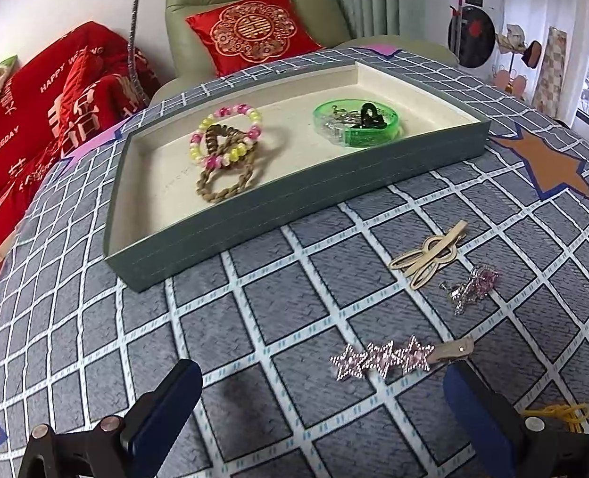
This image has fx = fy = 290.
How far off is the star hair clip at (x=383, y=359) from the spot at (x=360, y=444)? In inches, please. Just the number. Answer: 1.5
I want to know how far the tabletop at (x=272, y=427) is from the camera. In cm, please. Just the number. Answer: 10.2
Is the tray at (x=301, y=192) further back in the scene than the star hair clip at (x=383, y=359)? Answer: Yes.
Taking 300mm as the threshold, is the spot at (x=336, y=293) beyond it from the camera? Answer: No.
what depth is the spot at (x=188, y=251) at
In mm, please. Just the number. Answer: 159
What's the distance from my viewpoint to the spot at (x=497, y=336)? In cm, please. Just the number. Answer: 10.9
